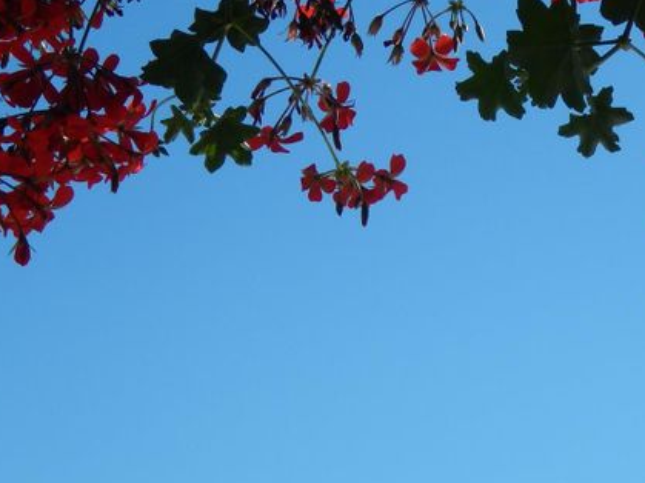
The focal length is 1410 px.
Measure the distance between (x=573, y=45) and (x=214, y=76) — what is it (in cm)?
63

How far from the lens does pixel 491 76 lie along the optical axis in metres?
2.76

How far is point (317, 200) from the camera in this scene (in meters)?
3.11

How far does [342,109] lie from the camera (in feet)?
10.3

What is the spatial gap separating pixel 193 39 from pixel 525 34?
588mm

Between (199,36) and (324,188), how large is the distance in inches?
26.4

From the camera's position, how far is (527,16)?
2.35 metres

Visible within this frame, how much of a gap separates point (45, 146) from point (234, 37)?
0.42m

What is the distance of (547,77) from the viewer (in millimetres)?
2394

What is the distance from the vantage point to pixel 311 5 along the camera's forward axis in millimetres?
3442

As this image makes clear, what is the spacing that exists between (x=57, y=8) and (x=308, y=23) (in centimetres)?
100

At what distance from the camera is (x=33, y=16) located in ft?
7.89

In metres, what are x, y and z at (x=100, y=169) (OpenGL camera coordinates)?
(-0.38, 0.12, -2.51)

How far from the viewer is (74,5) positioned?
2.61 m

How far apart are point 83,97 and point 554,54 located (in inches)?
31.0

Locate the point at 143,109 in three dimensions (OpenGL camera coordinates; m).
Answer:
(-0.30, 0.22, -2.45)

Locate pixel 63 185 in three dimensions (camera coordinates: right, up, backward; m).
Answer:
(-0.45, 0.10, -2.55)

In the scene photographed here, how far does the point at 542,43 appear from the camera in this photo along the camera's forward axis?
2357 mm
